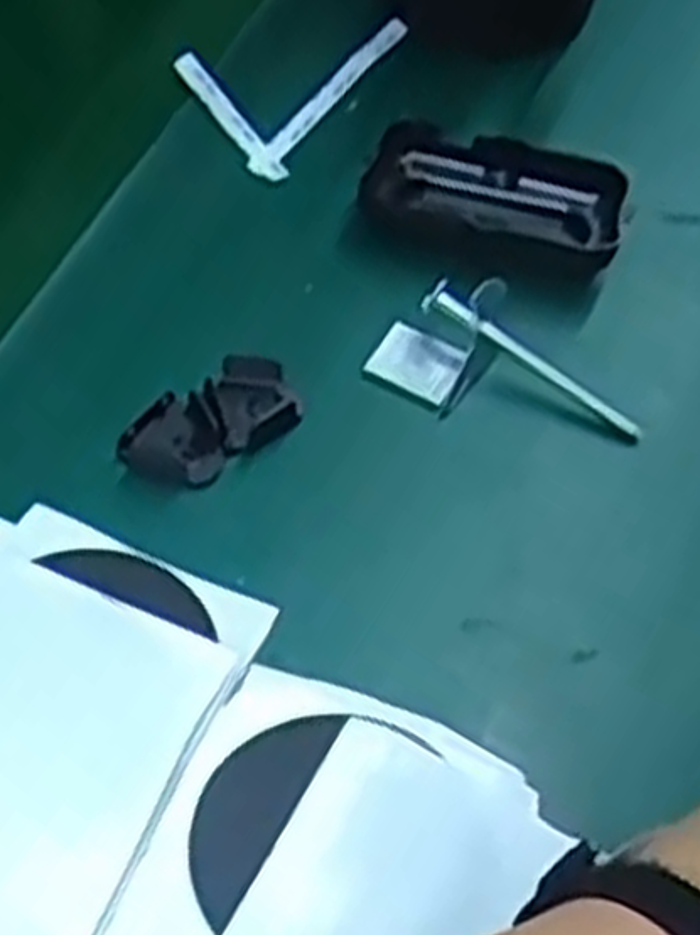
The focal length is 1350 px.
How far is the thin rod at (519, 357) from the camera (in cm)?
53.2
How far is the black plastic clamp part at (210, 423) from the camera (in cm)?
53.1
